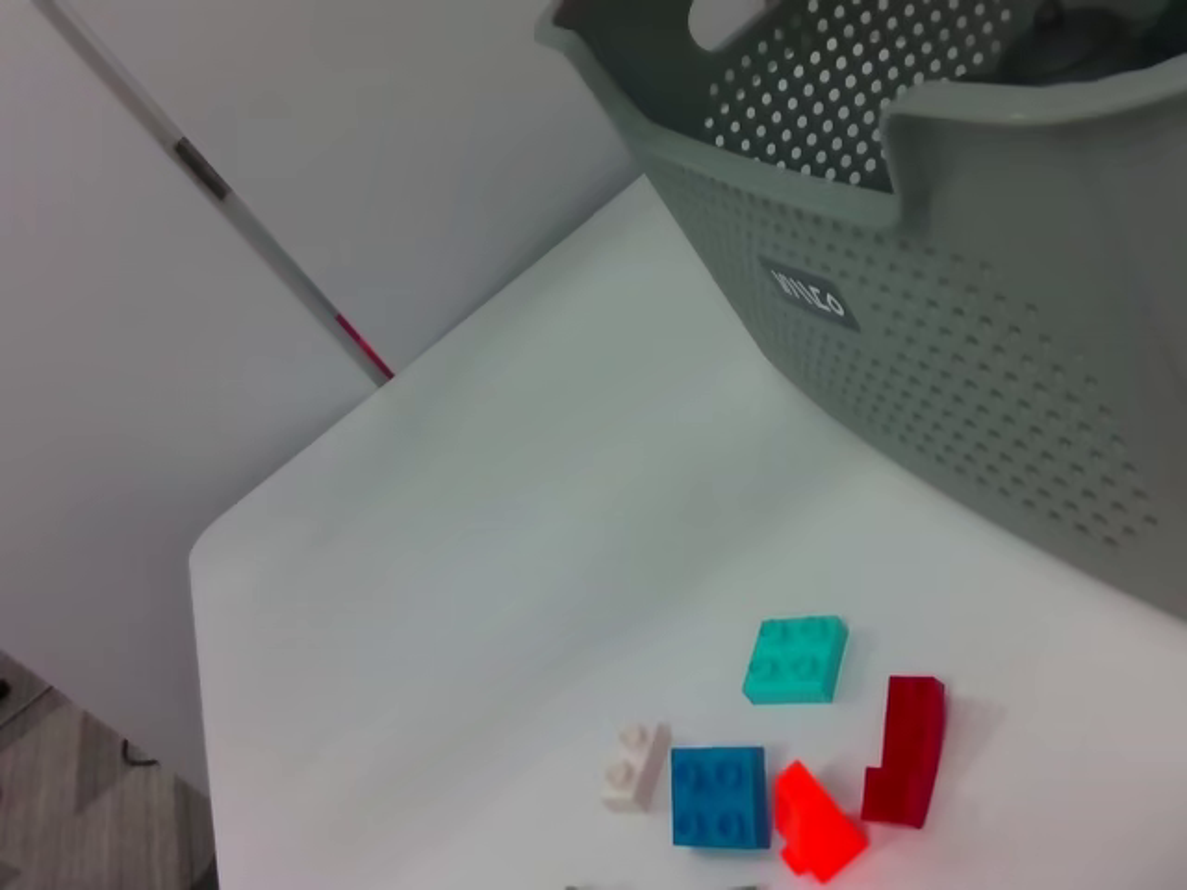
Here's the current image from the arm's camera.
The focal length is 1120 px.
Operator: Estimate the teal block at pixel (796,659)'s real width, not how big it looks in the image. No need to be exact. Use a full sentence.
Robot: In reality, the teal block at pixel (796,659) is 0.03 m wide.
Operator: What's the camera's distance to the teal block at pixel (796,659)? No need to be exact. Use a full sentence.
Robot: The estimated depth of the teal block at pixel (796,659) from the camera is 0.39 m.
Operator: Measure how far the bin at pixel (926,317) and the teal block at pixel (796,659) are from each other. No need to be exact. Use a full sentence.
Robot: Going straight from the bin at pixel (926,317) to the teal block at pixel (796,659) covers 0.14 m.
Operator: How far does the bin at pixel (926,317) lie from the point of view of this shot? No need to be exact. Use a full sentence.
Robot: Looking through the camera, the bin at pixel (926,317) is about 0.31 m away.
